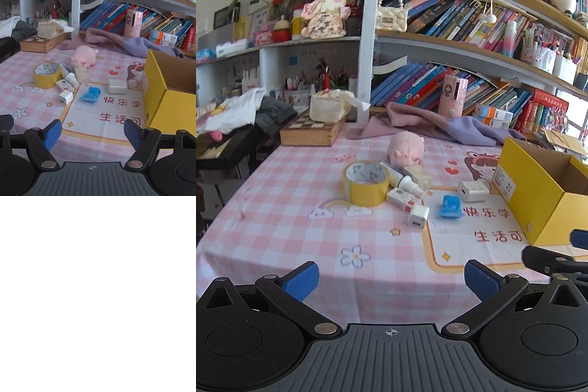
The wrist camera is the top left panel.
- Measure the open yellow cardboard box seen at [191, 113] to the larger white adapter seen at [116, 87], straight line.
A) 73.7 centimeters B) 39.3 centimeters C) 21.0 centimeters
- C
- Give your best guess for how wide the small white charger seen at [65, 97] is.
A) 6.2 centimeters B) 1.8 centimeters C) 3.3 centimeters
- C
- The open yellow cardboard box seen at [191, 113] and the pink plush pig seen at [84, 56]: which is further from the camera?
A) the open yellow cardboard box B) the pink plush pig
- B
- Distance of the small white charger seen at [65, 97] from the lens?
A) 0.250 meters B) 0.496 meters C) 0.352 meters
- C
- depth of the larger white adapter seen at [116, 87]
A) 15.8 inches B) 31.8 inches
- A
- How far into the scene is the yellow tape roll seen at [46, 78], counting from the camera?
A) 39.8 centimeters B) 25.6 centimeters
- A
